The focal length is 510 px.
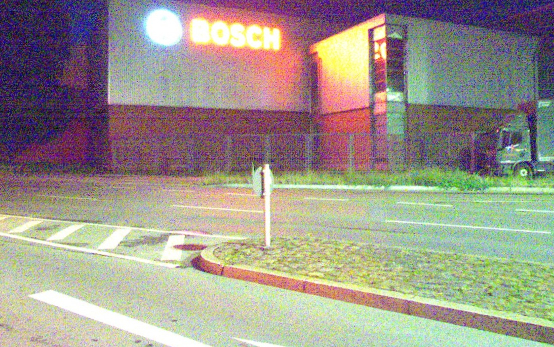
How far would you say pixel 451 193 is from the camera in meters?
17.4

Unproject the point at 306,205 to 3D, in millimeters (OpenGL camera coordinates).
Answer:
(777, -814, -13359)

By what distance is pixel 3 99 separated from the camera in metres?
36.2

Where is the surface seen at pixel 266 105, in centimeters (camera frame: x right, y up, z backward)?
(-82, 499, -3797)

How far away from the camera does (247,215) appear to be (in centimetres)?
1145

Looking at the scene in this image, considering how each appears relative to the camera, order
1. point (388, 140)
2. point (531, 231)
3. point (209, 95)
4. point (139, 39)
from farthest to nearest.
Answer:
point (209, 95), point (139, 39), point (388, 140), point (531, 231)

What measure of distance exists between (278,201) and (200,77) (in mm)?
23080

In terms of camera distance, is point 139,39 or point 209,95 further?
point 209,95

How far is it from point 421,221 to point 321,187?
29.7 ft

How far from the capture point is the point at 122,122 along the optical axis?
33.7 metres

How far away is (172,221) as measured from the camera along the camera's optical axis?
10541mm

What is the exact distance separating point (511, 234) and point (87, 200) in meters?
11.8

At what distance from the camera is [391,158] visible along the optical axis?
2958cm

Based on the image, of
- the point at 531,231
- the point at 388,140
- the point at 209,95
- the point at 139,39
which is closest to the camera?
the point at 531,231

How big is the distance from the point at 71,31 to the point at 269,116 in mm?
17342

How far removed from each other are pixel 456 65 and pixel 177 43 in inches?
748

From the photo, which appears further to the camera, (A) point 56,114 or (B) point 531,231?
(A) point 56,114

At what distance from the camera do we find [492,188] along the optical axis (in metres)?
18.1

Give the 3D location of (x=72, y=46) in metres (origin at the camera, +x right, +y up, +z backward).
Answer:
(-19.13, 11.54, -46.87)

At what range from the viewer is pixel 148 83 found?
34.2 m

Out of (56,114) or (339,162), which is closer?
(339,162)

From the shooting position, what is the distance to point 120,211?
12.7 metres

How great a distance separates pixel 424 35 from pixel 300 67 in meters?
10.7
